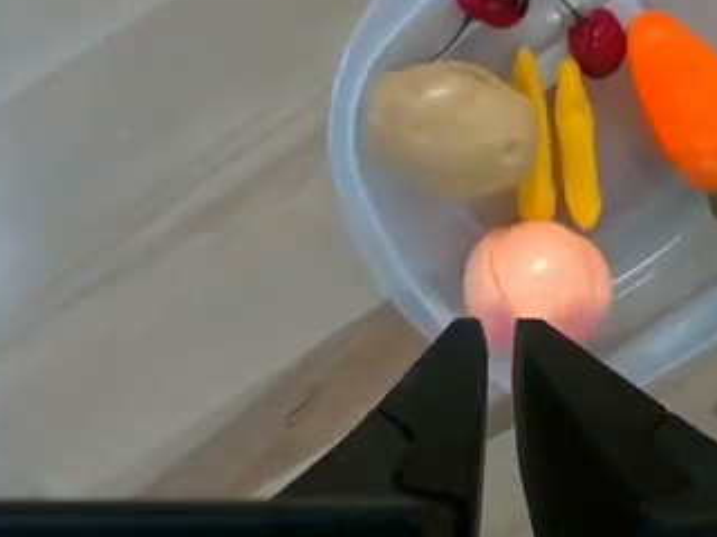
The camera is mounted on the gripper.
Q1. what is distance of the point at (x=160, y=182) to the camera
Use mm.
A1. Roughly 262mm.

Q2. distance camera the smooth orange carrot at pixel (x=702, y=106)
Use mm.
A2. Roughly 234mm.

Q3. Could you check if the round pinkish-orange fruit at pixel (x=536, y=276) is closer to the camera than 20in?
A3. Yep.

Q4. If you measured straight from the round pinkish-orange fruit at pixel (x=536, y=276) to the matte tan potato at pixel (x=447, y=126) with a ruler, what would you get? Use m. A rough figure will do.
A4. Roughly 0.06m.

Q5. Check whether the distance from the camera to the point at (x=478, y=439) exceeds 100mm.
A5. Nope.

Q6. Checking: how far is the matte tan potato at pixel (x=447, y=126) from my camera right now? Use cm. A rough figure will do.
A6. Roughly 23cm.

